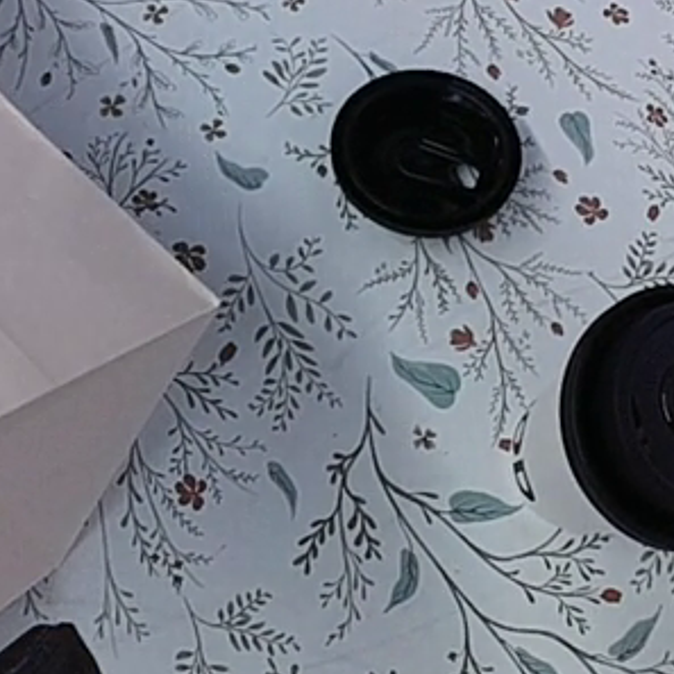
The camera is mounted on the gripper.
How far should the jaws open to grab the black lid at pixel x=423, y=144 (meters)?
Best guess: 0.089 m.
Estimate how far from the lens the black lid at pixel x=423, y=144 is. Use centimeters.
That's 37.7 cm.
